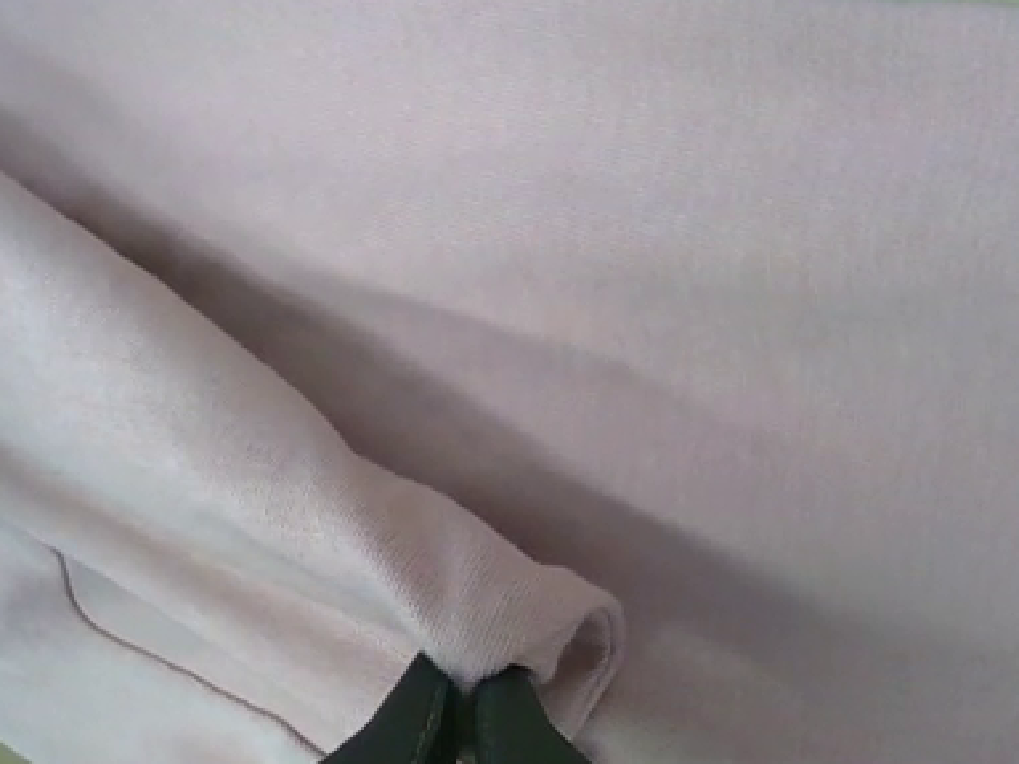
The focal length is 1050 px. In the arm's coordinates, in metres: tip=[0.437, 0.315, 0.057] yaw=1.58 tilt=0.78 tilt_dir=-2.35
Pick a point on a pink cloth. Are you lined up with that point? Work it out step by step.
Pink cloth: at (892, 338)
Spot straight below the gripper: (582, 588)
Offset right in the picture ≈ 0.045 m
Offset up in the picture ≈ 0.046 m
Picture right, in the arm's axes = (cos(yaw), sin(yaw)) = (cos(1.58), sin(1.58)) = (-0.009, 1.000)
Picture up, in the arm's axes = (-sin(yaw), cos(yaw)) = (-1.000, -0.009)
Move = offset right · picture right + offset up · picture up = 0.045 · (-0.009, 1.000) + 0.046 · (-1.000, -0.009) = (-0.046, 0.045) m
Goal = tip + move = (0.437, 0.315) + (-0.046, 0.045) = (0.391, 0.360) m
Distance to move = √((-0.046)² + 0.045²) = 0.064 m
Lined up (within 0.02 m)? 0.064 ≥ 0.02, so no
